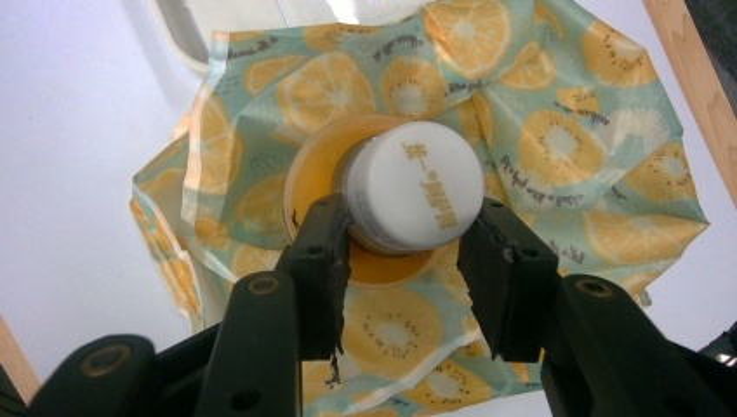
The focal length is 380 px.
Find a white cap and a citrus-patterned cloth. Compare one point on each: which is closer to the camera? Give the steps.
White cap: pixel (412, 181), depth ~ 8.6 cm
Citrus-patterned cloth: pixel (515, 70), depth ~ 22.8 cm
Depths: 8.6 < 22.8
Closer to the camera: white cap
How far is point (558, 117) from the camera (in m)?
0.217
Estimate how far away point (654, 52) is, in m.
0.311
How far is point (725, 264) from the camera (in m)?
0.318
